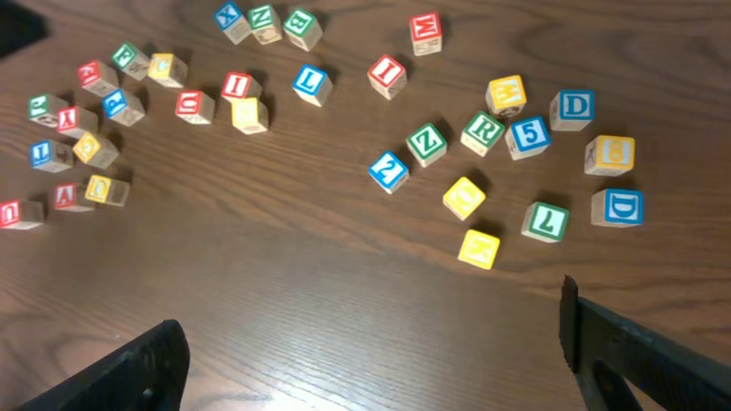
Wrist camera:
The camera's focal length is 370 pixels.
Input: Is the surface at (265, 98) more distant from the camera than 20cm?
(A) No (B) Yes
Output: (B) Yes
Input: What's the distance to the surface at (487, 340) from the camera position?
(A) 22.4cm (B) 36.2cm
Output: (B) 36.2cm
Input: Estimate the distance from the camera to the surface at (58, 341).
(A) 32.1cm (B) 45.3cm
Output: (B) 45.3cm
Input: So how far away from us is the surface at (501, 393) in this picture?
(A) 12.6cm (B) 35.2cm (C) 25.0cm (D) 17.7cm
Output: (B) 35.2cm
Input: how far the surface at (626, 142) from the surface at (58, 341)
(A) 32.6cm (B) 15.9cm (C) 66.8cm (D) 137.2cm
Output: (C) 66.8cm
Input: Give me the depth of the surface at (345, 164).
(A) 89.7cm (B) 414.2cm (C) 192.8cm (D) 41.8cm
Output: (D) 41.8cm
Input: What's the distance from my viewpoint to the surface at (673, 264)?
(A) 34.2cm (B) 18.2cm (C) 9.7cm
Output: (A) 34.2cm
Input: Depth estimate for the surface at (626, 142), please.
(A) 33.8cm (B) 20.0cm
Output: (A) 33.8cm
